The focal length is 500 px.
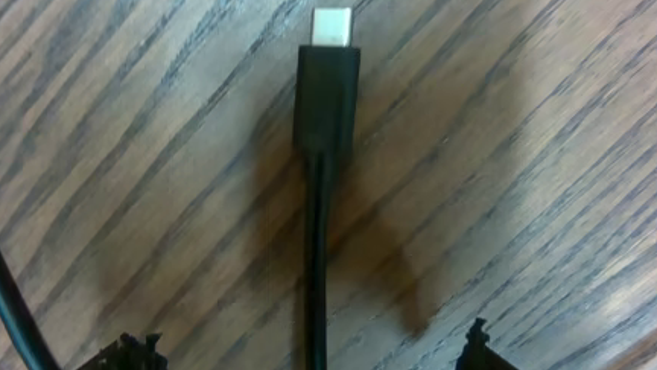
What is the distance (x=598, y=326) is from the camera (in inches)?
4.45

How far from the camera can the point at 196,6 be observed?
3.87 inches

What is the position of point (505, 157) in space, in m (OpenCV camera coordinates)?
(0.037, -0.006, 0.105)

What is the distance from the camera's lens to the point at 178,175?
10.5cm

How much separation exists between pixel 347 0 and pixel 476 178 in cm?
4.6

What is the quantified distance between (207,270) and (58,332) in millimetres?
39

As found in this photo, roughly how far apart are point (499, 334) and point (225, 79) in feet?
0.271

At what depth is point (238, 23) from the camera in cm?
9.9

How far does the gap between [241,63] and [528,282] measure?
0.078 metres

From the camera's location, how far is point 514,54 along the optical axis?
0.101m

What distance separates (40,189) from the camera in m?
0.106

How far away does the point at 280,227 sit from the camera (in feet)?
0.353

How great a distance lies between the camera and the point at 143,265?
109mm

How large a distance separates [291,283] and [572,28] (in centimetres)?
7.9

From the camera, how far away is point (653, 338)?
0.373ft

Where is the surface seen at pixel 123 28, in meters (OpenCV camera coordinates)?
(-0.042, -0.032, 0.099)

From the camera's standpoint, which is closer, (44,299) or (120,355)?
(120,355)

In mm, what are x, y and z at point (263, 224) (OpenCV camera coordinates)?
(-14, 9, 108)
